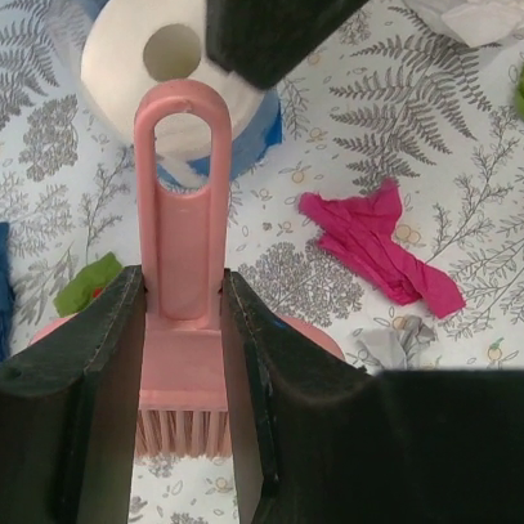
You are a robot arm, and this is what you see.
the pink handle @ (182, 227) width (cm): 2.2
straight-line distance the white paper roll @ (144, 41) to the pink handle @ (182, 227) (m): 0.188
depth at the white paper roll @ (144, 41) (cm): 28.5
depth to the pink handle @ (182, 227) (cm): 12.9
